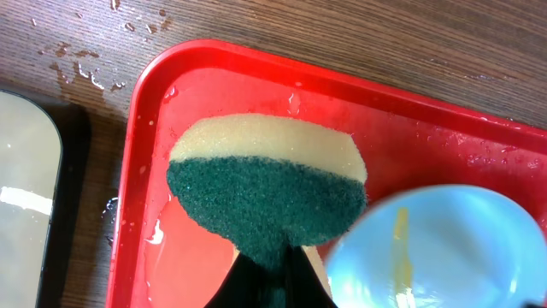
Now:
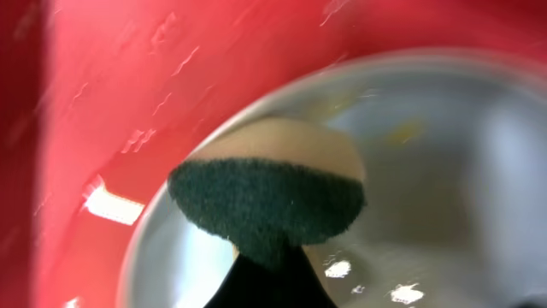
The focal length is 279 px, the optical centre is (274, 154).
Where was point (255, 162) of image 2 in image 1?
moved
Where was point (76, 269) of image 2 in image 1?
[154, 248]
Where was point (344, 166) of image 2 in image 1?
moved
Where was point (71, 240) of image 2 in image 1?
[153, 232]
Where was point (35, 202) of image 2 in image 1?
[139, 212]
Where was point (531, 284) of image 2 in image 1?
[405, 246]
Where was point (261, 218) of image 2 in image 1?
moved
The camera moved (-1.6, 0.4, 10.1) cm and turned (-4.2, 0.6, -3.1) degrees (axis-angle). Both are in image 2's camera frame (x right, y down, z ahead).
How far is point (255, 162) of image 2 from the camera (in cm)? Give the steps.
In image 1: it moved, so can't triangulate
Estimated depth ≈ 8.2 cm
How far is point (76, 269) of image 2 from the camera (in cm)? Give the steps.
In image 1: (154, 248)
Lens distortion: small
Corrected for the turn = (154, 248) rotated by (4.2, -0.6, 3.1) degrees = (149, 220)
Shift in x = 149 − 76 = 73 px
Pixels from centre = 149 − 274 = -125 px
Depth = (focal length × move right − pixels from centre × move ahead) ÷ shift = (279 × (-1.6) − (-125) × 10.1) ÷ 73 = (-446.4 − (-1262.5)) ÷ 73 = 816.1 ÷ 73 = 11.2 cm
